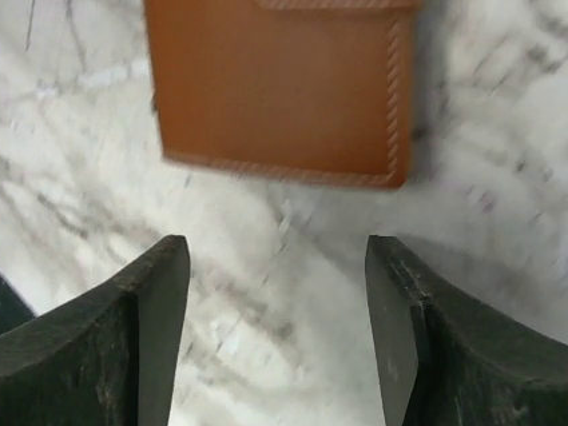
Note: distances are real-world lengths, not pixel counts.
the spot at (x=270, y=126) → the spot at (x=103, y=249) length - 11.5 centimeters.
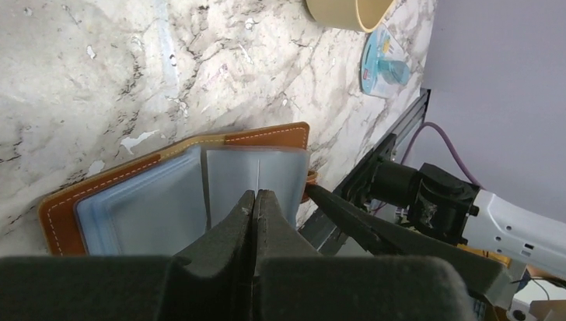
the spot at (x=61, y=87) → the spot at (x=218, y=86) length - 8.6 centimeters.
